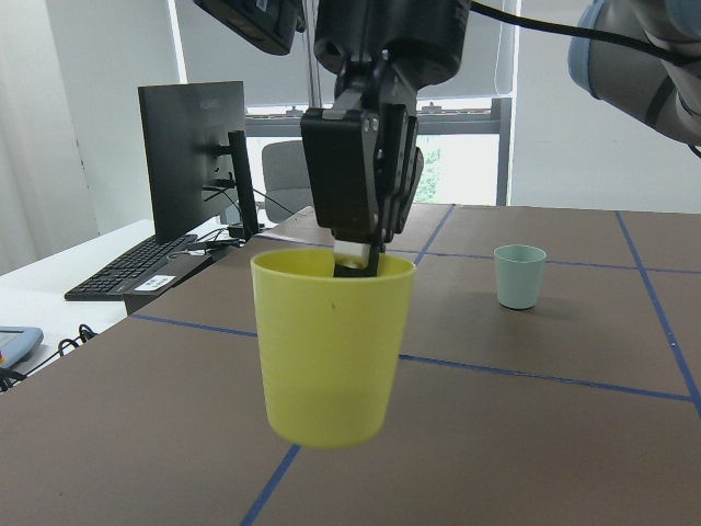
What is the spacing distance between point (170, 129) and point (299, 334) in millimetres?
917

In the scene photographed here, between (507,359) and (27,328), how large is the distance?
86.2cm

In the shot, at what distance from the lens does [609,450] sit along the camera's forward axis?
0.503 metres

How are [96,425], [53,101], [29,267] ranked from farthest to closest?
[53,101] → [29,267] → [96,425]

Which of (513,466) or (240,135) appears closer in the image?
(513,466)

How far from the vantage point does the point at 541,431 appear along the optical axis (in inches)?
21.03

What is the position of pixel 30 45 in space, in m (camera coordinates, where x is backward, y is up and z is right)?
(-2.037, 0.885, -1.292)

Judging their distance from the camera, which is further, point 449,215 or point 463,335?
point 449,215

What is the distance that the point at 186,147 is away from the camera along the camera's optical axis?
1.105 m

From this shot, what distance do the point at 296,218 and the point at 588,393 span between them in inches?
34.70

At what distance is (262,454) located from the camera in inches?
20.40

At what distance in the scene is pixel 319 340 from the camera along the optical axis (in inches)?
9.47

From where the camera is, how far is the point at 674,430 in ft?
1.728

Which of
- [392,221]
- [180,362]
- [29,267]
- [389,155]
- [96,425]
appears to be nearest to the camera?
[389,155]

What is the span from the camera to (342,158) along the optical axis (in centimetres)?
24.0

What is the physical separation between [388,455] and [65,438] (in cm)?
35.1

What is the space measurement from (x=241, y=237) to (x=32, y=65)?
4.714 ft

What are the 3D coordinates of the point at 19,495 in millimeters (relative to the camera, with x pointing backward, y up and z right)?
(-476, -218, -313)

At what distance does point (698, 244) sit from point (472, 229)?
17.64 inches

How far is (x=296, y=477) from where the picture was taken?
1.595ft

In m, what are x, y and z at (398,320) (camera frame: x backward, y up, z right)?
(-0.257, -0.028, 0.024)

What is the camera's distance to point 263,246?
1.125 metres
